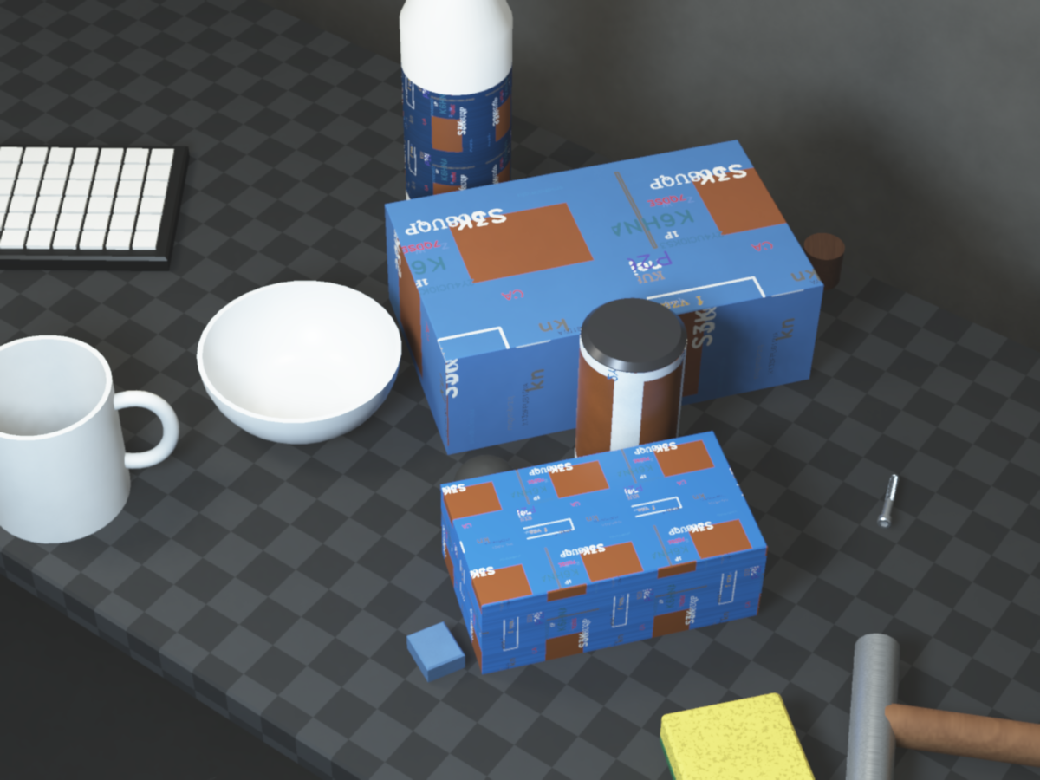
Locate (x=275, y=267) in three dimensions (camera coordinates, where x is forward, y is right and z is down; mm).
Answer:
(1492, -177, -89)

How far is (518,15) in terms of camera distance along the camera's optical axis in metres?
1.870

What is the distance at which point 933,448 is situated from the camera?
137.3 cm

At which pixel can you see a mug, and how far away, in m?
[74, 459], 1.263 m

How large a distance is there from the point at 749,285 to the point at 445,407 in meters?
0.214

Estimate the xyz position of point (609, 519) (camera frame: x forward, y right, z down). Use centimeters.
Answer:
(123.9, 5.4, 7.8)

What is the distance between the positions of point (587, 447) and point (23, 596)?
0.998m

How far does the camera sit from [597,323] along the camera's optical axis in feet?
4.190

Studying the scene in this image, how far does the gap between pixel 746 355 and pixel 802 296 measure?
0.057 metres

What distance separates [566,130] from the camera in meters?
1.923

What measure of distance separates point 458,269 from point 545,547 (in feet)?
0.745

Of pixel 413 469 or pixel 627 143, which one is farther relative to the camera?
pixel 627 143

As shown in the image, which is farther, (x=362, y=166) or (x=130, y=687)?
(x=130, y=687)

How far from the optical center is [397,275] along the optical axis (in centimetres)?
141.6

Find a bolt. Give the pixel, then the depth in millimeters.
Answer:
(888, 503), 1328 millimeters

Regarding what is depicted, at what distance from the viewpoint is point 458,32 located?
53.64 inches

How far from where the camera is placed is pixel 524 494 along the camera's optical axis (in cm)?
125.2

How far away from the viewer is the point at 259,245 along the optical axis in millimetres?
1509

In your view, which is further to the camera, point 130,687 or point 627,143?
point 130,687
